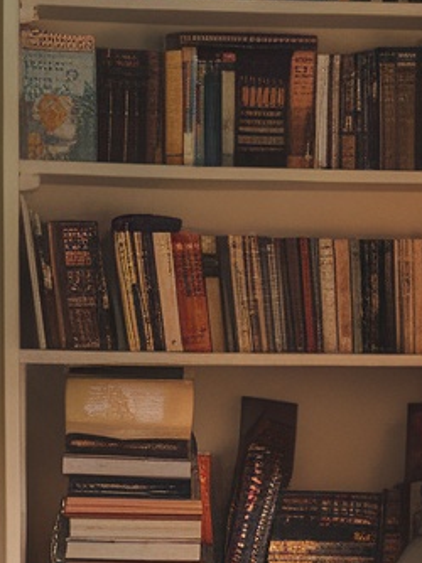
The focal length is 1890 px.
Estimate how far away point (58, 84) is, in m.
3.543
